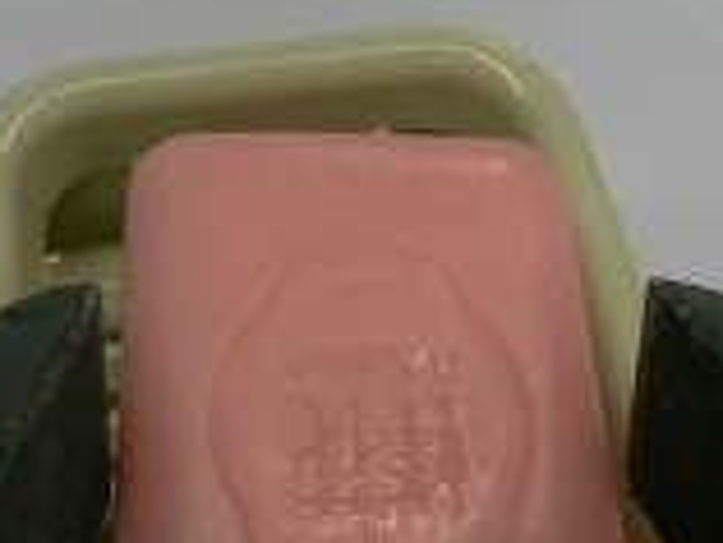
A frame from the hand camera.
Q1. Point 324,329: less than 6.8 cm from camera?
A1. No.

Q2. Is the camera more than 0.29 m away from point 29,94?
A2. No.

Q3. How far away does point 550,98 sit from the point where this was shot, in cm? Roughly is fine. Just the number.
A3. 14

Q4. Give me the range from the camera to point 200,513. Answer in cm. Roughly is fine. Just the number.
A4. 8

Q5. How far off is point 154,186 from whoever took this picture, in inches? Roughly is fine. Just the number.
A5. 4

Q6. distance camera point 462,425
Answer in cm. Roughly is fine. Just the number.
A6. 9

